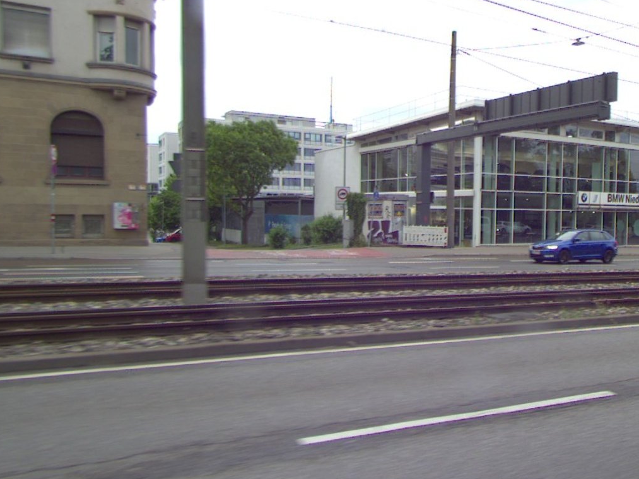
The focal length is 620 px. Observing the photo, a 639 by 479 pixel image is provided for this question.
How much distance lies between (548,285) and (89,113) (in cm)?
2035

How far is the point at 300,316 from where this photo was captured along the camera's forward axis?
9.14 m

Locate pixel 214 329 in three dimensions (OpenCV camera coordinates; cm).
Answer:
(-129, 111, 823)

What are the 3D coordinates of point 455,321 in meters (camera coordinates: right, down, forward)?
(1.96, 1.13, 8.71)

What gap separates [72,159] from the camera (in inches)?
1040

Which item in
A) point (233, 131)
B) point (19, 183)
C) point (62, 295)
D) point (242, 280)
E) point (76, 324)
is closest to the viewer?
point (76, 324)

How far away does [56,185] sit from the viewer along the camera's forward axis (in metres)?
26.0

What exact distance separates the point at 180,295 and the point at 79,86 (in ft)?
58.8

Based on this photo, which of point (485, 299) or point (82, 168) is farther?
point (82, 168)

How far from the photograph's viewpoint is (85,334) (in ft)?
26.1

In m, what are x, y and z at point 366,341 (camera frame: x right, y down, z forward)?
(0.62, 1.25, 7.95)

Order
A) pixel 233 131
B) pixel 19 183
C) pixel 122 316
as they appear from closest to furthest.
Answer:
pixel 122 316 → pixel 19 183 → pixel 233 131

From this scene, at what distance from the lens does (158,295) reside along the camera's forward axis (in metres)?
11.1

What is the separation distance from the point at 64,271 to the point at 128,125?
40.1ft

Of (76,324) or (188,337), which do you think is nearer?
(188,337)

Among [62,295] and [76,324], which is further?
[62,295]

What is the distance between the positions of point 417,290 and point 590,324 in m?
3.34

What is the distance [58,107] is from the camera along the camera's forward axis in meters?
26.0

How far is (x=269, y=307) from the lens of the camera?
1006 cm

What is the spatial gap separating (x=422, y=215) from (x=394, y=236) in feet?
5.98

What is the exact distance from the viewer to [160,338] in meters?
7.60

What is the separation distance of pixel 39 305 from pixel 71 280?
9.69ft

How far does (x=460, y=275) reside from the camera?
46.9 ft
